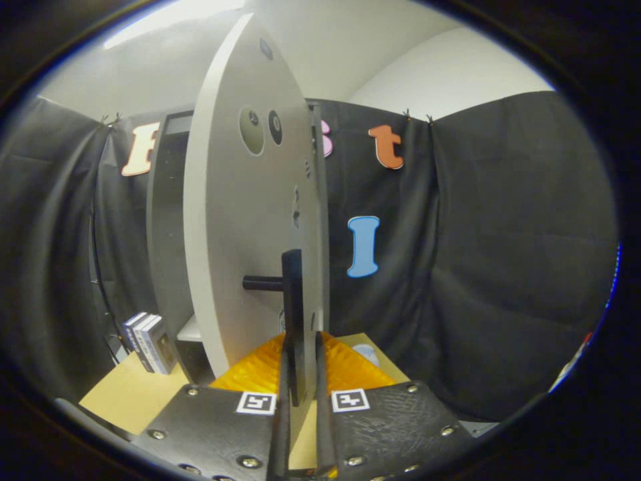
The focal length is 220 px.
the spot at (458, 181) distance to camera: 17.5 inches.
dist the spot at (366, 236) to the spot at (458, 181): 11.4 inches.
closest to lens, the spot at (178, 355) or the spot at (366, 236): The spot at (178, 355).
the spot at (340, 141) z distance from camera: 16.8 inches.
